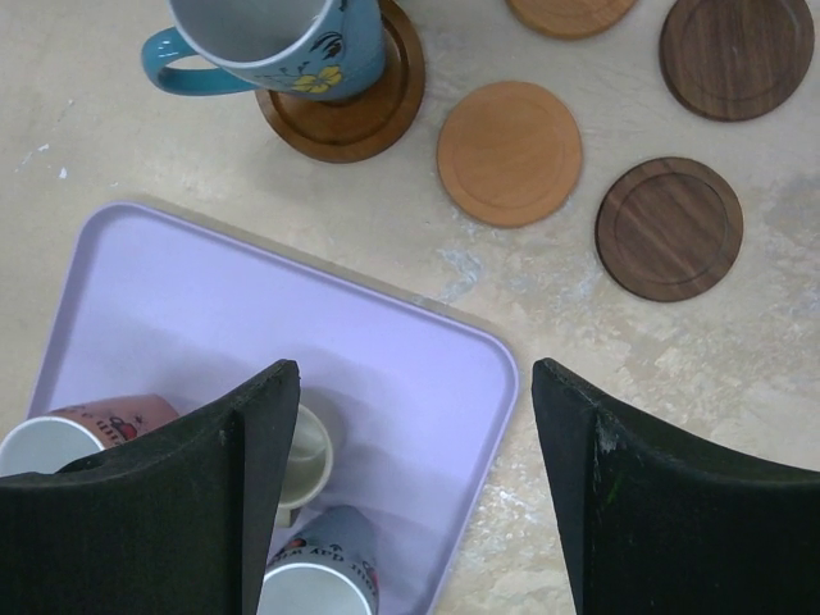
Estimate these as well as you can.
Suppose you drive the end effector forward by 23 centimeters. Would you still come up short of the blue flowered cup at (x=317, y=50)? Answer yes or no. no
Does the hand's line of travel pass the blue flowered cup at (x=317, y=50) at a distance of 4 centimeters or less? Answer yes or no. no
